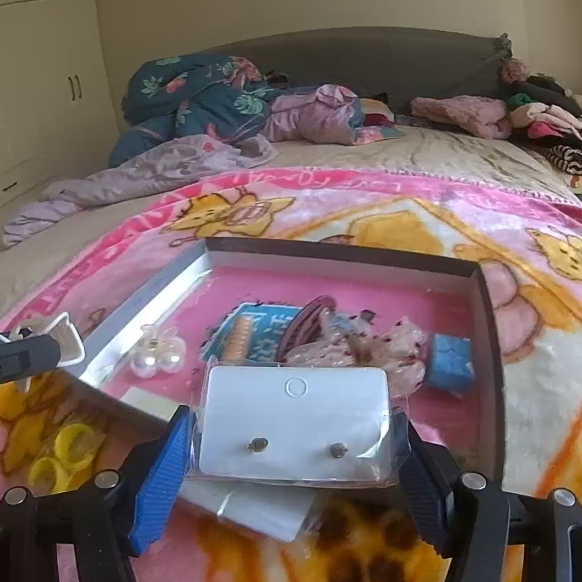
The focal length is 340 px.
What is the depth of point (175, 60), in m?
1.050
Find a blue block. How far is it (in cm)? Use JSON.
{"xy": [450, 360], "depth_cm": 20.5}
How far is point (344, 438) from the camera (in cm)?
9.9
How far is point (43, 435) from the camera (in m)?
0.217
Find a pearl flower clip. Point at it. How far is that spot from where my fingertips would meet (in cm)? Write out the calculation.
Where the fingertips would meet: pixel (292, 420), depth ≈ 12.9 cm
Pearl flower clip: pixel (158, 352), depth ≈ 24.9 cm
Forward = object depth − fingertip depth = 24.9 − 12.9 = 12.0 cm
Right of the fingertips ≈ -10.3 cm
Down from the fingertips ≈ -1.7 cm
Total distance = √(forward² + right² + down²) = √(12.0² + (-10.3)² + (-1.7)²) = 15.9 cm
